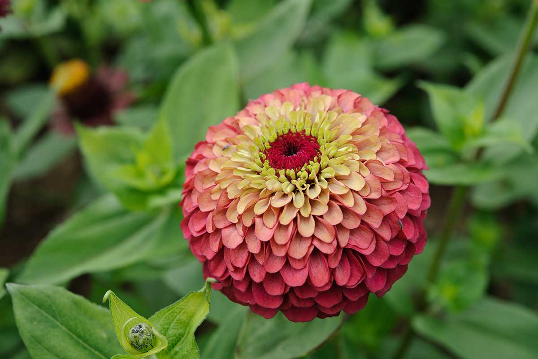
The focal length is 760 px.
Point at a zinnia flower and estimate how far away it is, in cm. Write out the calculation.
Location: (306, 202)
Opposite edges: (183, 232), (422, 176)
Apparent span = sqrt((422 - 183)^2 + (232 - 176)^2) = 245 px
True span: about 7.2 cm
Depth = focal length * true span / apparent span = 760 * 7.2 / 245 = 22.3 cm
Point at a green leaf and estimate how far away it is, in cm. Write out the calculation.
Location: (101, 242)
Opposite edges: (17, 278), (180, 219)
Apparent span = sqrt((180 - 17)^2 + (278 - 219)^2) = 173 px
True span: about 6.9 cm
Depth = focal length * true span / apparent span = 760 * 6.9 / 173 = 30.3 cm
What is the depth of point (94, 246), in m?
0.305
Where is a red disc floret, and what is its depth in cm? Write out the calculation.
Location: (292, 151)
Opposite edges: (266, 158), (318, 143)
Apparent span = sqrt((318 - 266)^2 + (158 - 143)^2) = 54 px
True span: about 1.6 cm
Depth = focal length * true span / apparent span = 760 * 1.6 / 54 = 22.5 cm
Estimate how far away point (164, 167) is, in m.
0.304
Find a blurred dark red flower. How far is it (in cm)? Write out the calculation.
Location: (88, 94)
Opposite edges: (59, 102), (128, 81)
Apparent span = sqrt((128 - 59)^2 + (102 - 81)^2) = 72 px
True span: about 3.9 cm
Depth = focal length * true span / apparent span = 760 * 3.9 / 72 = 41.2 cm
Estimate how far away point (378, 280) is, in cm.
21.9
